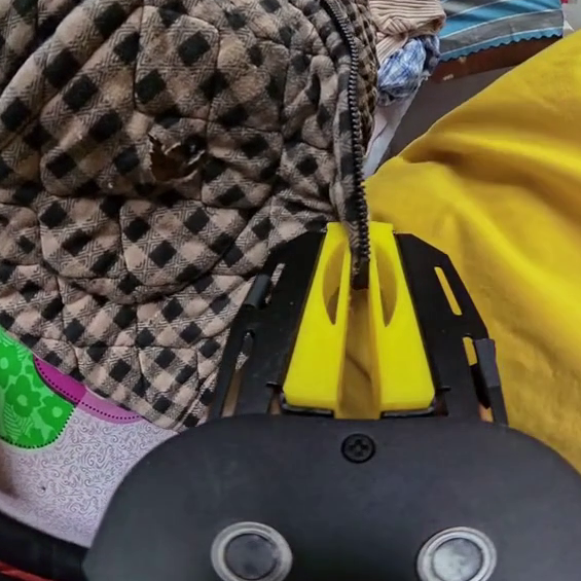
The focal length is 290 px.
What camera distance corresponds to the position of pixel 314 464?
5.3 centimetres

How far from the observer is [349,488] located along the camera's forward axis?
0.158 feet

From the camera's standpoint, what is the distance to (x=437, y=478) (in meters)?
0.046

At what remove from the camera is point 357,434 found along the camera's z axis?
55 millimetres
